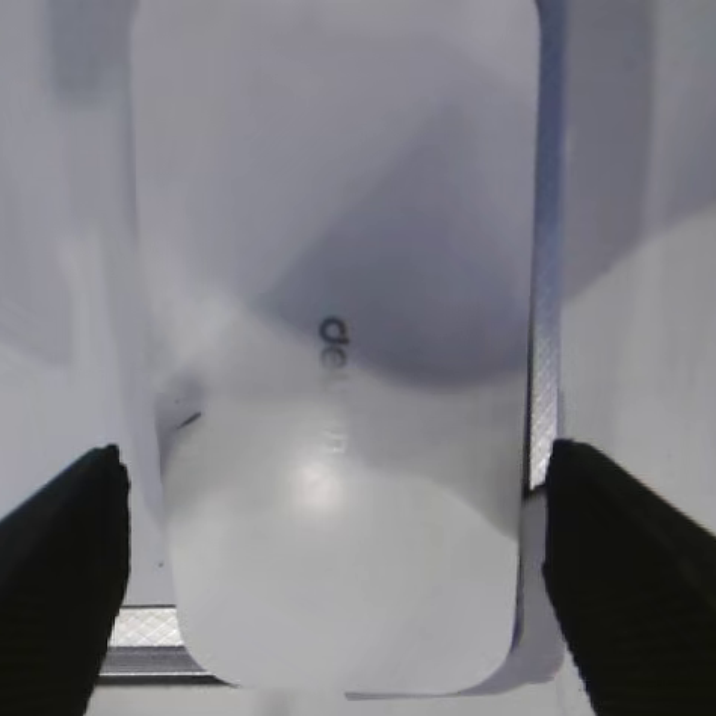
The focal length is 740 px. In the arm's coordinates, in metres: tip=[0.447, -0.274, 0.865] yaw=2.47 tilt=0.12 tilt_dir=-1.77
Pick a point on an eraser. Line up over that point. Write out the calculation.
Eraser: pixel (337, 333)
Going straight down, the gripper lands at: (333, 485)
Offset right in the image ≈ 0.000 m
Offset up in the image ≈ 0.027 m
Image right, in the arm's axes = (cos(yaw), sin(yaw)) = (cos(2.47), sin(2.47)) = (-0.783, 0.622)
Image up, in the arm's axes = (-sin(yaw), cos(yaw)) = (-0.622, -0.783)
Move = offset right * image right + offset up * image up = 0.000 * (-0.783, 0.622) + 0.027 * (-0.622, -0.783) = (-0.017, -0.021) m
Goal = tip + move = (0.447, -0.274) + (-0.017, -0.021) = (0.430, -0.295) m
Length of the move = sqrt((-0.017)^2 + (-0.021)^2) = 0.027 m
Already lined up (within 0.02 m)? 0.027 >= 0.02, so no
